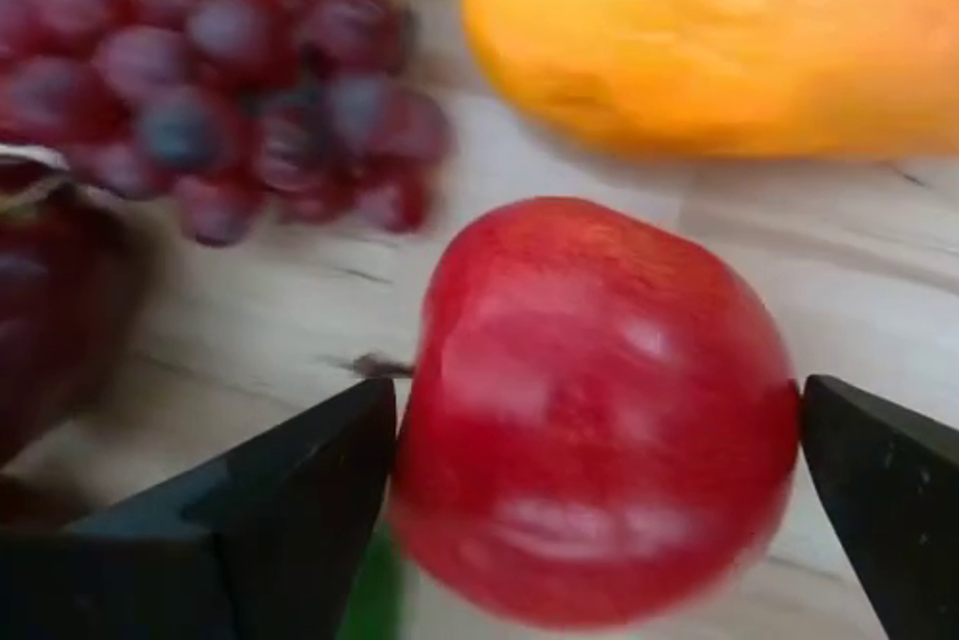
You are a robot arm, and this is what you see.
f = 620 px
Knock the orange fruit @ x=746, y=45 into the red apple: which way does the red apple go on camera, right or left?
left

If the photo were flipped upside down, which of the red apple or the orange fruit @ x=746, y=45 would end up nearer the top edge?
the red apple

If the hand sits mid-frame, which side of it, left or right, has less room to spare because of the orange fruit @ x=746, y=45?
right

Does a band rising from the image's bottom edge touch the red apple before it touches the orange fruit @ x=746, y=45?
yes

